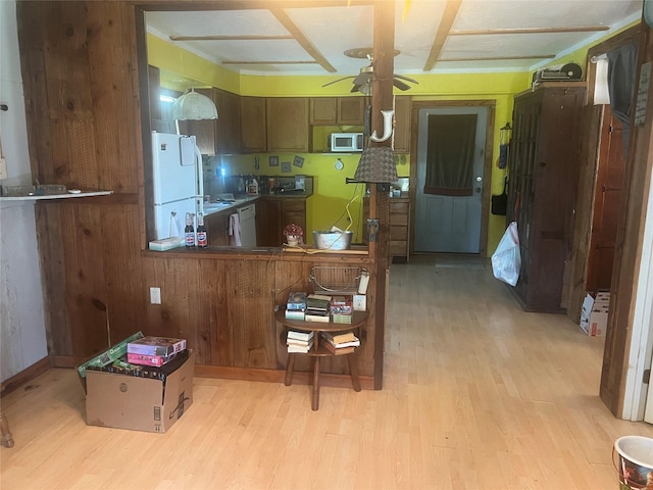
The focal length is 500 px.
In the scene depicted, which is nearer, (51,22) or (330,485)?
(330,485)

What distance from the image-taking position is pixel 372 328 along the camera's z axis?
9.77ft

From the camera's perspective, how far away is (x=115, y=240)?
3096 millimetres

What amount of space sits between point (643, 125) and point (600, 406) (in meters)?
1.56

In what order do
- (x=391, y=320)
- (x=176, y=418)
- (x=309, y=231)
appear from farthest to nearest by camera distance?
(x=309, y=231) → (x=391, y=320) → (x=176, y=418)

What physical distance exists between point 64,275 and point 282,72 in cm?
402

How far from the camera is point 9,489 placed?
213 cm

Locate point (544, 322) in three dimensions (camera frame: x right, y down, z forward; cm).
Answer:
(185, 65, 423)

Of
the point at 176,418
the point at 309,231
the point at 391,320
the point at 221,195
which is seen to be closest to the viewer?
the point at 176,418

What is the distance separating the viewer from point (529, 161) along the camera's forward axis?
454 cm

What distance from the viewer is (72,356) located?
3.27 meters

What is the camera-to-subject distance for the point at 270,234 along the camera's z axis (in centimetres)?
615

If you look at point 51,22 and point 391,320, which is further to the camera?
point 391,320

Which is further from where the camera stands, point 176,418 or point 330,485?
point 176,418

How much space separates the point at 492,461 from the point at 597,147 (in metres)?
2.73

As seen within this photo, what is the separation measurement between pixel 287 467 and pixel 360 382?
85 cm

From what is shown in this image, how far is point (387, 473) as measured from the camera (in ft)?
7.43

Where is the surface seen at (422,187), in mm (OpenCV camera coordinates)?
(1266, -757, 6543)

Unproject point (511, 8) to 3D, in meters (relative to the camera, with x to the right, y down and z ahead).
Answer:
(1.25, -1.59, 3.36)

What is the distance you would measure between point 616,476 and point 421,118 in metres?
4.90

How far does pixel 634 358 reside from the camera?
8.71 ft

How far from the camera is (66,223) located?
123 inches

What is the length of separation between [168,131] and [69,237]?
1641 mm
